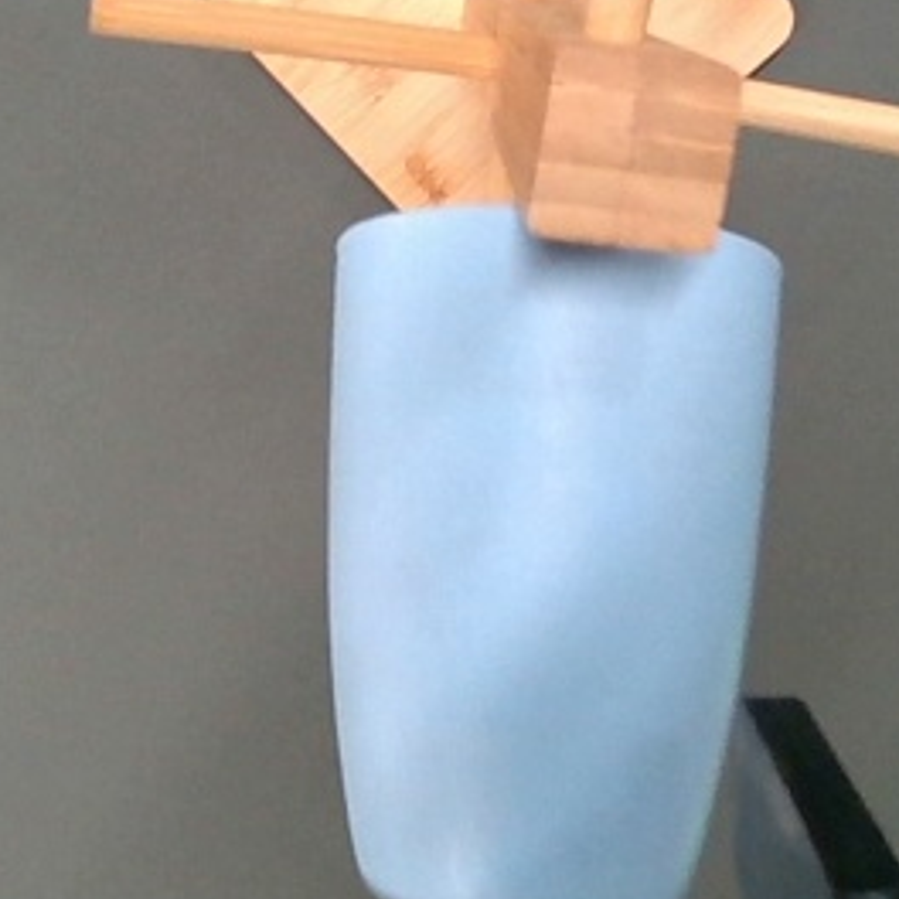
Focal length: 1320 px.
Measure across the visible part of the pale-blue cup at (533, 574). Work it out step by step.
Physical size ≈ 6.8 cm
Edges: (330, 562), (752, 587)
Apparent size = √((752 - 330)² + (587 - 562)²) = 423 px
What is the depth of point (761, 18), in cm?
50.4
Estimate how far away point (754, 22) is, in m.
0.504
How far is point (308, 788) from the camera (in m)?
0.585
